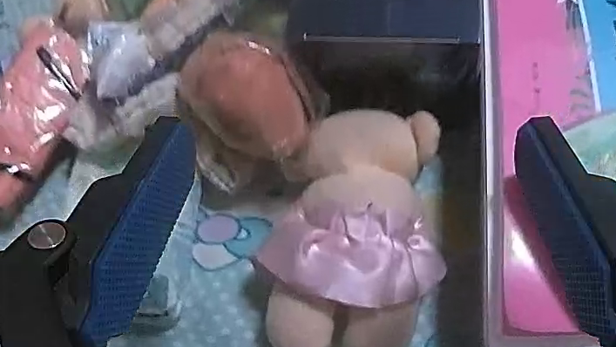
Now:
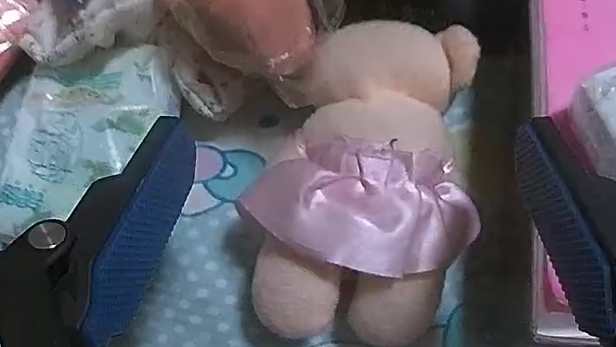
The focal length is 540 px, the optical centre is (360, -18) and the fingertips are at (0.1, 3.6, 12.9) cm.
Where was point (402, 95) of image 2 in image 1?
[378, 168]
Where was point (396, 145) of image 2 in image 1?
[373, 207]
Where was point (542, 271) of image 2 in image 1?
[499, 302]
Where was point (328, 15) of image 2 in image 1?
[316, 109]
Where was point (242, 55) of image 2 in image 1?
[250, 142]
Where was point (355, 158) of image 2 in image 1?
[341, 218]
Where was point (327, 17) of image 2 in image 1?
[316, 110]
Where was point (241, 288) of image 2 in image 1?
[257, 325]
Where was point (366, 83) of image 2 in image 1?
[349, 160]
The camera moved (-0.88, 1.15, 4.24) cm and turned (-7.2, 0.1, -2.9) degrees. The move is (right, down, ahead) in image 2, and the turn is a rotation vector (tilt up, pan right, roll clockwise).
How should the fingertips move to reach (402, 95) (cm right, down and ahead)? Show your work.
Match in image 1: (378, 168)
Lens distortion: small
Without the rotation = (378, 168) rotated by (7.2, -0.1, 2.9) degrees = (369, 96)
Disparity in x = 369 - 402 = -33 px
Pixels from centre = 369 - 360 = 9 px
Depth = (focal length × move right - pixels from centre × move ahead) / disparity = (540 × (-0.88) - 9 × 4.24) / (-33) = (-475.2 - 38.16) / (-33) = -513.36 / (-33) = 15.6 cm
Right of the camera = (x - centre x) × depth / focal length = (402 - 360) × 15.6 / 540 = 1.2 cm
Down from the camera = (y - centre y) × depth / focal length = (95 - (-18)) × 15.6 / 540 = 3.3 cm
Offset = (right, down, depth) - fingertips = (1.2, 3.3, 15.6) - (0.1, 3.6, 12.9) = (1.1, -0.3, 2.7) cm
Is that point where the fingertips would close? no
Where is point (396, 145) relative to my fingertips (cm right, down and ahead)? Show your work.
Match in image 1: (373, 207)
Lens distortion: large, but it has little effect on this depth
Without the rotation = (373, 207) rotated by (7.2, -0.1, 2.9) degrees = (362, 131)
Disparity in x = 362 - 396 = -34 px
Pixels from centre = 362 - 360 = 2 px
Depth = (focal length × move right - pixels from centre × move ahead) / disparity = (540 × (-0.88) - 2 × 4.24) / (-34) = (-475.2 - 8.48) / (-34) = -483.68 / (-34) = 14.2 cm
Right of the camera = (x - centre x) × depth / focal length = (396 - 360) × 14.2 / 540 = 0.9 cm
Down from the camera = (y - centre y) × depth / focal length = (145 - (-18)) × 14.2 / 540 = 4.3 cm
Offset = (right, down, depth) - fingertips = (0.9, 4.3, 14.2) - (0.1, 3.6, 12.9) = (0.8, 0.7, 1.3) cm
Is that point where the fingertips would close? maybe
